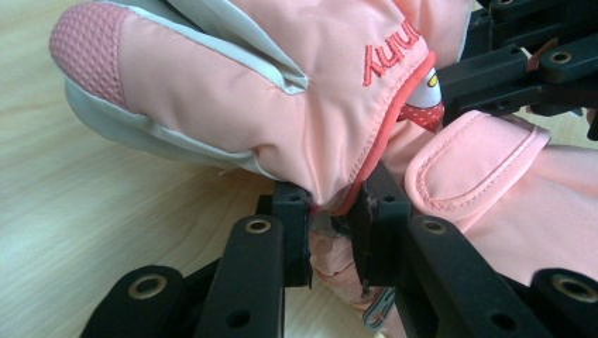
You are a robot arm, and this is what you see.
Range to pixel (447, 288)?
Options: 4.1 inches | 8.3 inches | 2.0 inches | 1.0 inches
2.0 inches
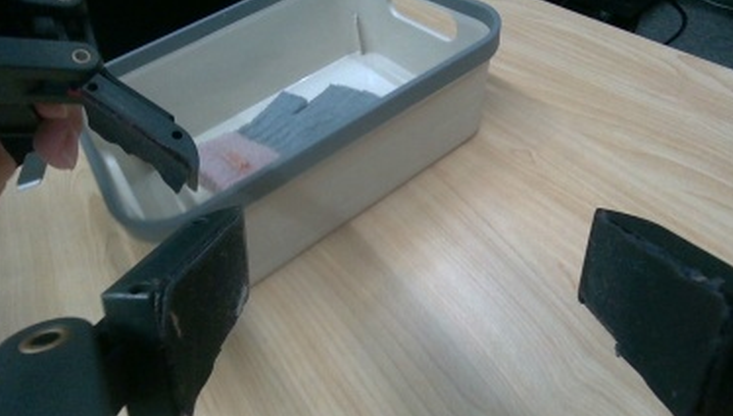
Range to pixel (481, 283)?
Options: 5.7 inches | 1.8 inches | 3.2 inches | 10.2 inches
10.2 inches
